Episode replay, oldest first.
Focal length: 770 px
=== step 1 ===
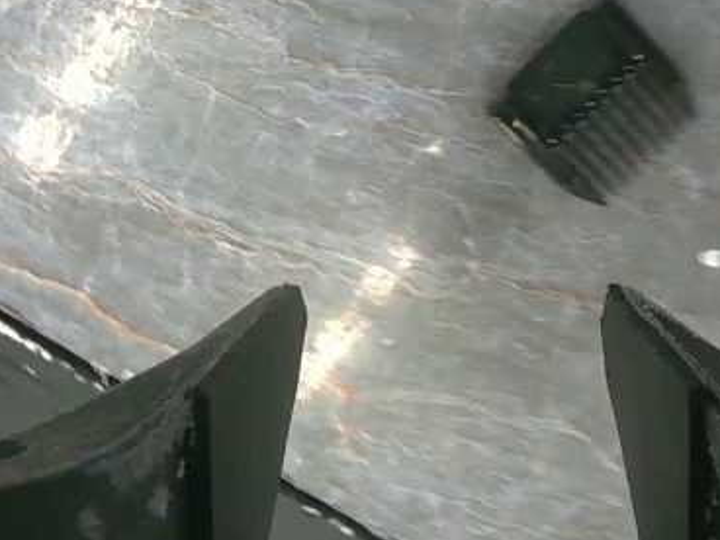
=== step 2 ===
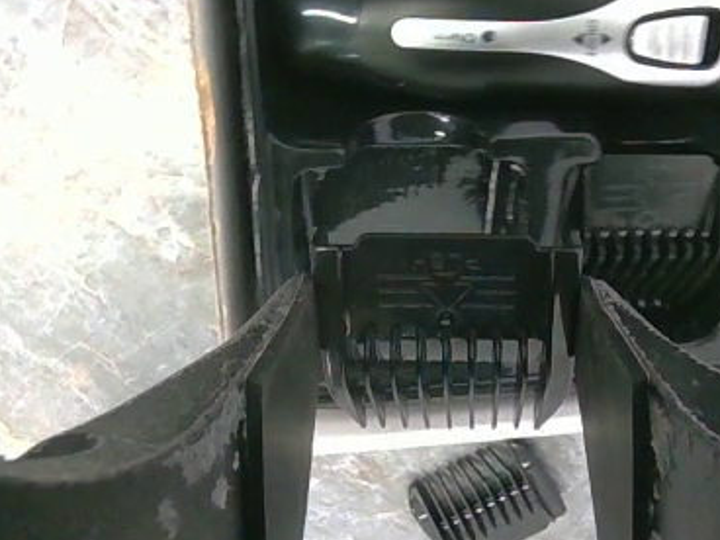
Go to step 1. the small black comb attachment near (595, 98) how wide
50 mm

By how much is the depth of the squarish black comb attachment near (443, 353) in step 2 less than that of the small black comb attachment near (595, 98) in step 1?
89 mm

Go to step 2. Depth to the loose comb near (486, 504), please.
280 mm

